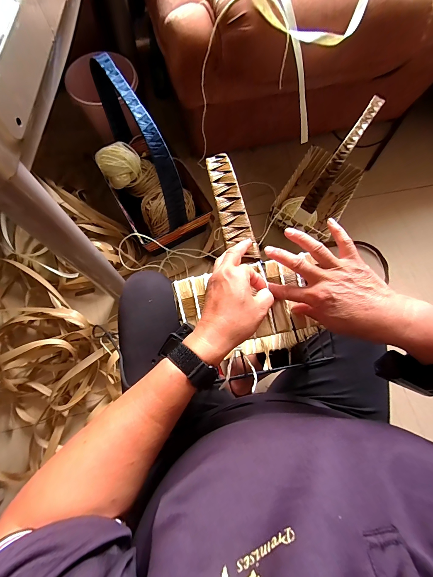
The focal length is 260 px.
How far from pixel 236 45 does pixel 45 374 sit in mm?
1115

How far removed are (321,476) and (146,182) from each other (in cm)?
100.1

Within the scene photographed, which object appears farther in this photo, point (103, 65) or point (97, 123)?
point (97, 123)

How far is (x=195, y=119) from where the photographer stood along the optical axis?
2.908 ft

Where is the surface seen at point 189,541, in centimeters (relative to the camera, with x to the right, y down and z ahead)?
(-1.9, 17.2, 17.6)

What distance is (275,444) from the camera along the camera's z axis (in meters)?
0.238

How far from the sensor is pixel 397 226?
127.4 centimetres

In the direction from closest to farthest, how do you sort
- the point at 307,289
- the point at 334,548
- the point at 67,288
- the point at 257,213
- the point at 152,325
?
1. the point at 334,548
2. the point at 307,289
3. the point at 152,325
4. the point at 67,288
5. the point at 257,213

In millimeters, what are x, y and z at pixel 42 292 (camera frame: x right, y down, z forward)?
(-626, 14, 928)

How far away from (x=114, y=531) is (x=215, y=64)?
3.123ft

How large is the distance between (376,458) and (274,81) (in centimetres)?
90.7

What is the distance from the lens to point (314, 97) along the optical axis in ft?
3.813

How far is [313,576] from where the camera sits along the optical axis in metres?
0.149

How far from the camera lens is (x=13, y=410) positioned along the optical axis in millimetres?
793

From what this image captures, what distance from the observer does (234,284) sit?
0.281m

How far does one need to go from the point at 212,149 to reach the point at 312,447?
130.6cm

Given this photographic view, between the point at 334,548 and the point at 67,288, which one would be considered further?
the point at 67,288

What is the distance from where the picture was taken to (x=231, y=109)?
3.499 ft

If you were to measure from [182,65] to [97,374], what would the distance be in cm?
92.9

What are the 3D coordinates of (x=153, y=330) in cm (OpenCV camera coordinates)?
(-11.4, 7.6, 46.6)

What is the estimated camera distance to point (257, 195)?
1.392m

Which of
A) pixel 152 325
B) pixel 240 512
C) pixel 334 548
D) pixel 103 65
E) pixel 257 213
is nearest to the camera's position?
pixel 334 548
